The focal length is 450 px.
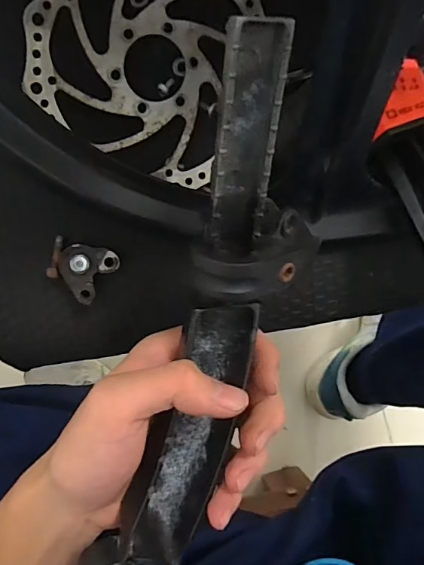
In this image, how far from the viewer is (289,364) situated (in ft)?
2.376

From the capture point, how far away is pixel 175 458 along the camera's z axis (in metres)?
0.232

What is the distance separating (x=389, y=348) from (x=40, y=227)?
17.22 inches

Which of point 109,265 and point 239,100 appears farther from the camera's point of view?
point 109,265

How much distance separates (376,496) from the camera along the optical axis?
14.71 inches

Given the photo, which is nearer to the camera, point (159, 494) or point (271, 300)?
point (159, 494)

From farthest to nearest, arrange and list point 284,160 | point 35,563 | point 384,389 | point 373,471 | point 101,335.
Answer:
point 384,389
point 373,471
point 101,335
point 284,160
point 35,563

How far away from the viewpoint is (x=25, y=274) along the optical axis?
29.0cm

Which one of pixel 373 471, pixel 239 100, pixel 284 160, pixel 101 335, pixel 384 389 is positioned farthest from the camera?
pixel 384 389

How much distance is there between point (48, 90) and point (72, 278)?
0.114 metres

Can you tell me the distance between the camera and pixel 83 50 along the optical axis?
0.867ft

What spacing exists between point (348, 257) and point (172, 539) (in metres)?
0.200

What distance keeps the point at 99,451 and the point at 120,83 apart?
21.2cm

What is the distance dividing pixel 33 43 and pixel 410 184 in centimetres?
23.0

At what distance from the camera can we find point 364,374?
1.999ft

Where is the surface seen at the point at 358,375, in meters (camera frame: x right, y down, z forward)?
(0.187, 0.123, 0.622)

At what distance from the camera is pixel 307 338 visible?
2.420ft

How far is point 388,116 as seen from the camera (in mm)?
271

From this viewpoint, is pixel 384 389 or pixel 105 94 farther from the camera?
pixel 384 389

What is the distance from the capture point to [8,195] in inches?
10.75

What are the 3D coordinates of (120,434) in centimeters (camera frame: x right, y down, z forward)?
(-3.8, 6.3, 18.2)

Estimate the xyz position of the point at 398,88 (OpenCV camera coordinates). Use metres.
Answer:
(0.103, -0.110, 0.277)

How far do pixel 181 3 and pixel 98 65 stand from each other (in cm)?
6.2
